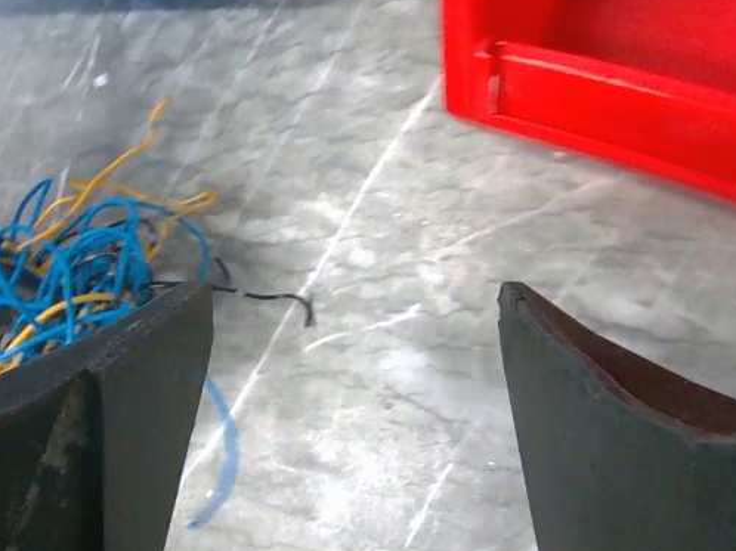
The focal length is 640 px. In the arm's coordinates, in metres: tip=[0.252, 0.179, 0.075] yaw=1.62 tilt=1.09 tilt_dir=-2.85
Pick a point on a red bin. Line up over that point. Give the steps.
Red bin: at (719, 15)
Where the gripper would land: (446, 300)
Offset right in the picture ≈ 0.085 m
Offset up in the picture ≈ 0.080 m
Picture right, in the arm's axes = (cos(yaw), sin(yaw)) = (cos(1.62), sin(1.62)) = (-0.049, 0.999)
Picture up, in the arm's axes = (-sin(yaw), cos(yaw)) = (-0.999, -0.049)
Move = offset right × picture right + offset up × picture up = 0.085 × (-0.049, 0.999) + 0.080 × (-0.999, -0.049) = (-0.084, 0.081) m
New position = tip + move = (0.252, 0.179) + (-0.084, 0.081) = (0.168, 0.260) m
Length of the move = √((-0.084)² + 0.081²) = 0.117 m
Lined up already (within 0.02 m)? 0.117 ≥ 0.02, so no
